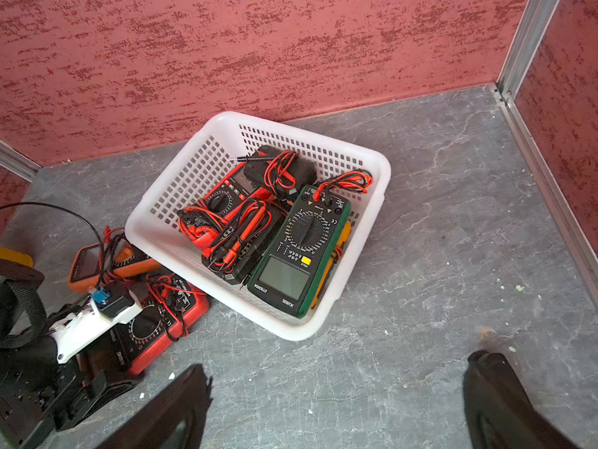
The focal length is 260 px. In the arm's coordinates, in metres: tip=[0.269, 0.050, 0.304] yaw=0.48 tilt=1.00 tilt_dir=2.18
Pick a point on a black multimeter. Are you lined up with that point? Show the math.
Black multimeter: at (290, 271)
Spot straight below the gripper: (372, 389)
Gap right in the image ≈ -0.097 m
Gap up in the image ≈ 0.127 m
Image right, in the arm's axes = (cos(yaw), sin(yaw)) = (cos(0.48), sin(0.48)) = (0.887, 0.462)
Image up, in the arm's axes = (-sin(yaw), cos(yaw)) = (-0.462, 0.887)
Move = gap right × image right + gap up × image up = -0.097 × (0.887, 0.462) + 0.127 × (-0.462, 0.887) = (-0.145, 0.068) m
Target = tip + move = (0.269, 0.050) + (-0.145, 0.068) = (0.124, 0.118) m
Length of the move = √((-0.145)² + 0.068²) = 0.160 m
Lined up (within 0.02 m)? 0.160 ≥ 0.02, so no
